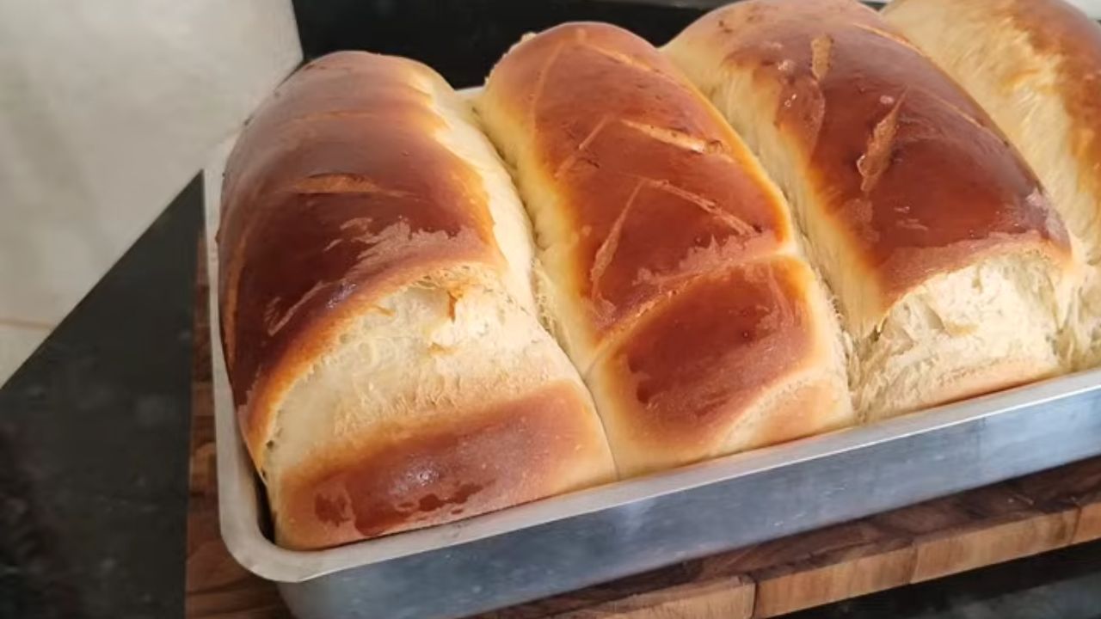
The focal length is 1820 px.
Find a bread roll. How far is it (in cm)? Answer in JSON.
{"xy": [386, 313], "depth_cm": 68.2}
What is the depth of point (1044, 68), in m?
0.80
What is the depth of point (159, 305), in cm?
90.7
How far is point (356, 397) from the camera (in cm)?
67.5
